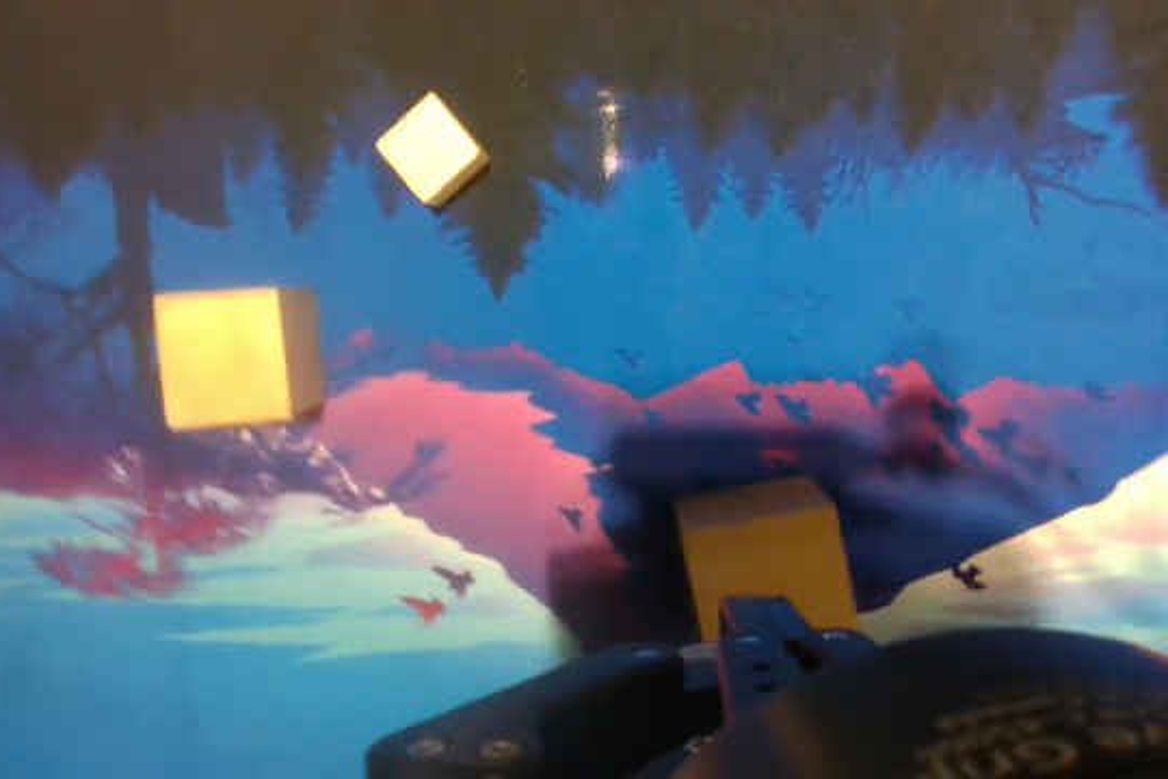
Would a ruler show the small block at (x=429, y=148) as wider than 2 centimeters? Return a boolean.
True
Depth of the small block at (x=429, y=148) from the viewer?
38.5 centimeters.
